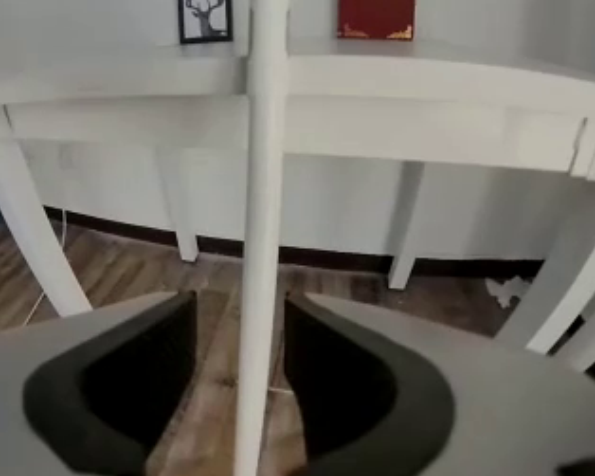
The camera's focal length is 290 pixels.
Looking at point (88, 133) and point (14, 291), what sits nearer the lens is point (88, 133).
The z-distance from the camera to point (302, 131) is 18.6 cm.
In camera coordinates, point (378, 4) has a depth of 49.7 cm.
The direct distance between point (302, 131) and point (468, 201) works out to 82.4 cm.
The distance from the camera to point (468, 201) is 83.1 cm.
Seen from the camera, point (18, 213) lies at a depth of 30.7 cm.
